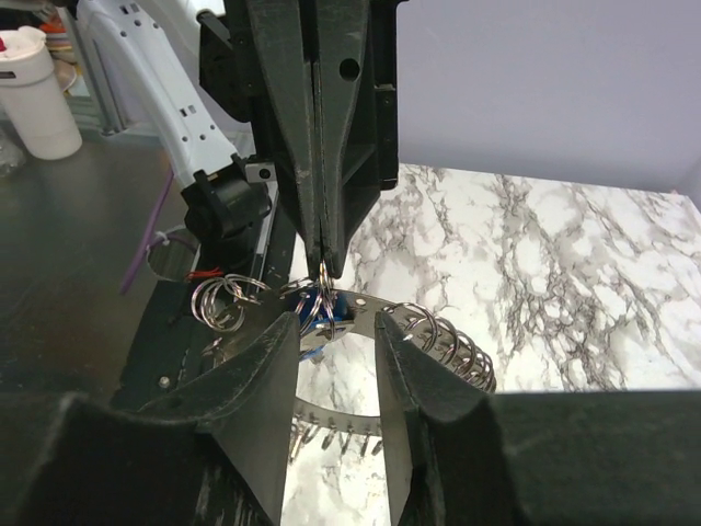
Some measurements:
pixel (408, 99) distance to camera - 703 mm.
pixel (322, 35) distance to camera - 167 mm.
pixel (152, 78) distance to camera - 424 mm.
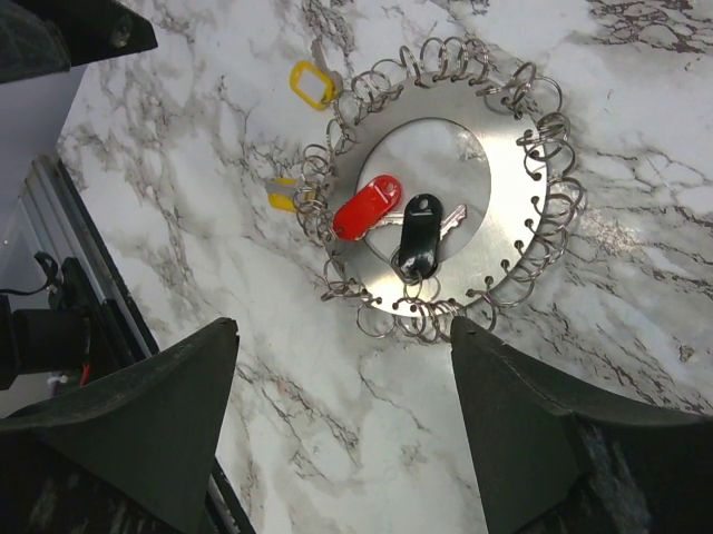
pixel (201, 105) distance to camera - 377 mm.
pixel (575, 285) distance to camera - 201 mm.
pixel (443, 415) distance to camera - 233 mm.
